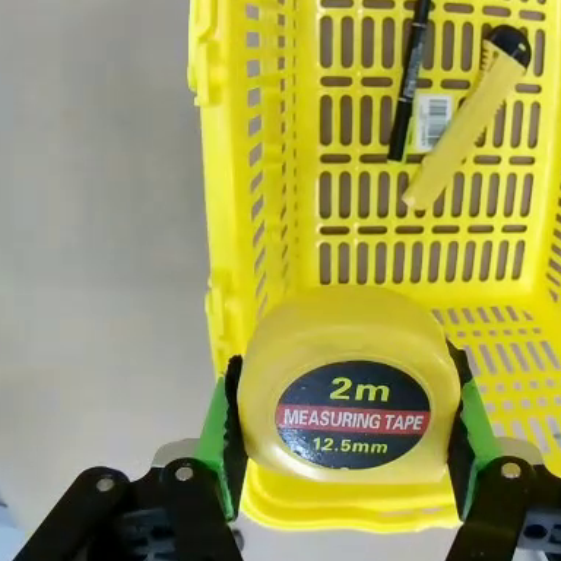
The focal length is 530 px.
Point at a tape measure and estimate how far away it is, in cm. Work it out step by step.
Position in the image: (348, 393)
Endpoints: (240, 384), (459, 384)
Size in pixels = 459 - 240 = 219 px
Physical size: about 5.1 cm
Distance = focal length * physical size / size in pixels = 530 * 5.1 / 219 = 12.3 cm
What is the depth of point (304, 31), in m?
0.334
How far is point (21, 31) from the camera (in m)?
0.321
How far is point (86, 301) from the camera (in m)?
0.398
